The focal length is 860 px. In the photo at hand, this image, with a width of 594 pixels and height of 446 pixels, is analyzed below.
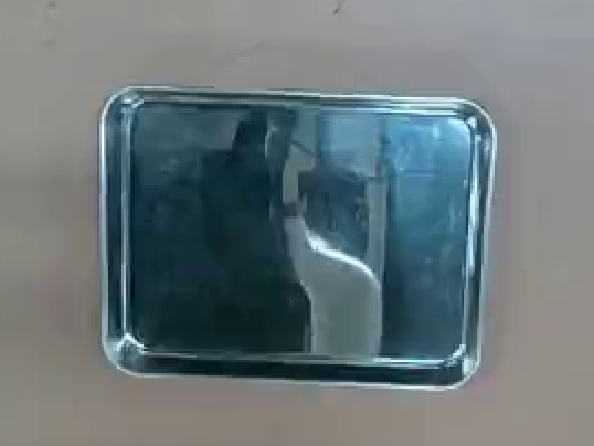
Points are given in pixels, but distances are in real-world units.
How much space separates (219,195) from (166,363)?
0.425 ft

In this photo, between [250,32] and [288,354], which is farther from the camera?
[288,354]

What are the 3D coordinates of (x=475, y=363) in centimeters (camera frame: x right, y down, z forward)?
(12.8, 10.0, 60.7)

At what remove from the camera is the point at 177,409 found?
637 millimetres

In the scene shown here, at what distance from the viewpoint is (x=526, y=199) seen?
586mm

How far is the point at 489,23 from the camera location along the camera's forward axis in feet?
1.853

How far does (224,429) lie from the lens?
2.090ft

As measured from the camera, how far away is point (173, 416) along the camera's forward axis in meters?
0.638

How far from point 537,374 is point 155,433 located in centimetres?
28.2

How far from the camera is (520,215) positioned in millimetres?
588

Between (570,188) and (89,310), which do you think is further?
(89,310)

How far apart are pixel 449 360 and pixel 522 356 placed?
0.053 metres

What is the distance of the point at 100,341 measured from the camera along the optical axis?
2.069ft

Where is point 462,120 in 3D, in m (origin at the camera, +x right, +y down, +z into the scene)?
(0.113, -0.070, 0.573)

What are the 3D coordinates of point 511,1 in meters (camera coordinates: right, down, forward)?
(0.144, -0.149, 0.561)

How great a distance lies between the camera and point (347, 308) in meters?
0.606

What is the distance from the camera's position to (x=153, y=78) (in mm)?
591

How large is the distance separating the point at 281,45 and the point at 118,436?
309mm

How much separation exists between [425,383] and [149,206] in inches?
9.13

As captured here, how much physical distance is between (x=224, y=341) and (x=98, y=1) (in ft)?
0.822
